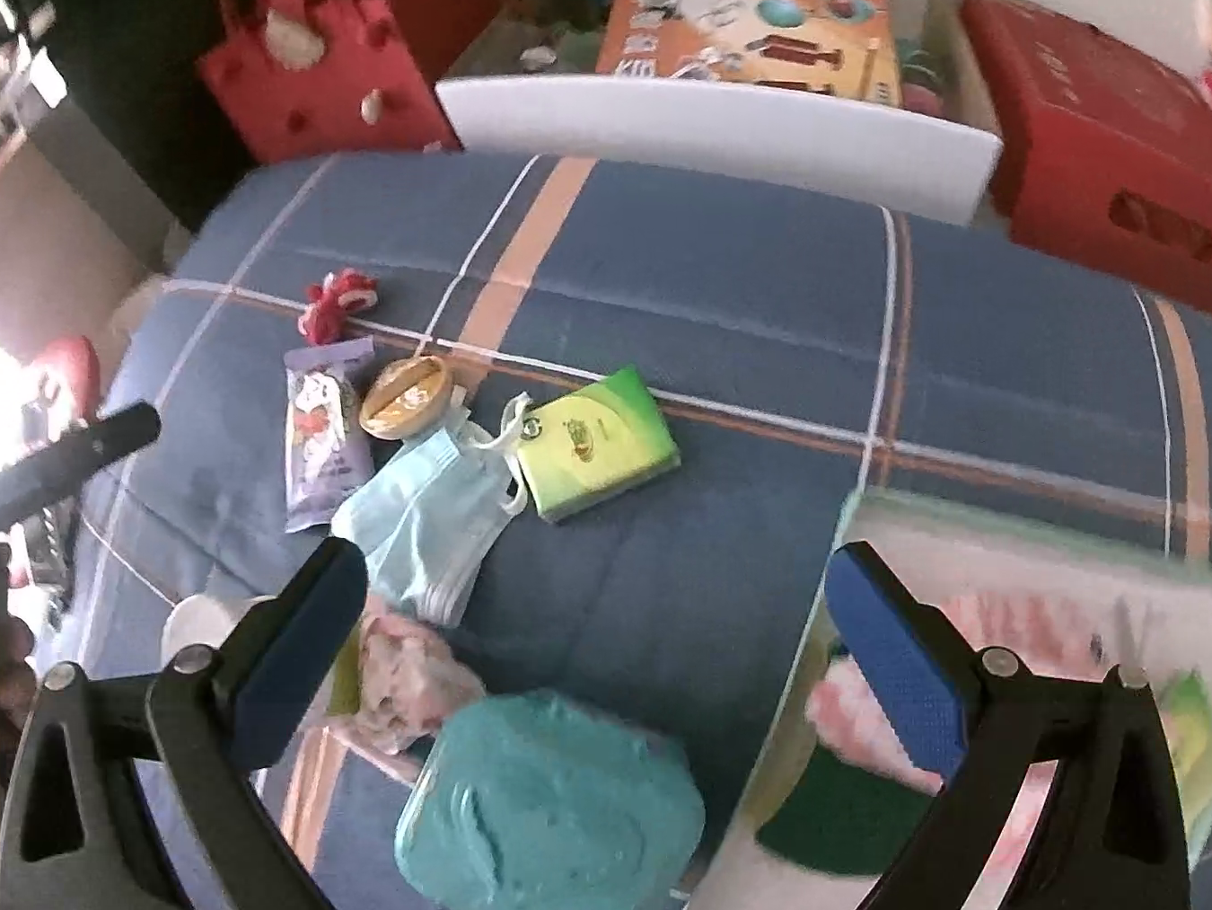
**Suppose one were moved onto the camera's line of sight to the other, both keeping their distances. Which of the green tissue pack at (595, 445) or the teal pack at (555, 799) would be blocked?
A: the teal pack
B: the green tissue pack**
B

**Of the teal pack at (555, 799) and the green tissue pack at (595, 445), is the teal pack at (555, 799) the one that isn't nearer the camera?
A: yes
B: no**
B

